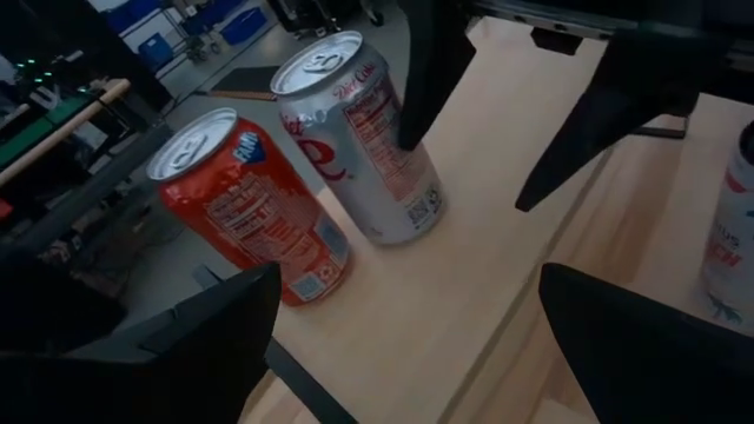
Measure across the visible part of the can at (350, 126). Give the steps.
True size ~ 12.8 cm
Edges: (311, 46), (407, 239)
Size in pixels = sqrt((407 - 311)**2 + (239 - 46)**2) = 216 px
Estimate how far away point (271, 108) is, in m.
2.798
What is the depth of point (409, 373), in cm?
19.5
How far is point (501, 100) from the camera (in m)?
0.313
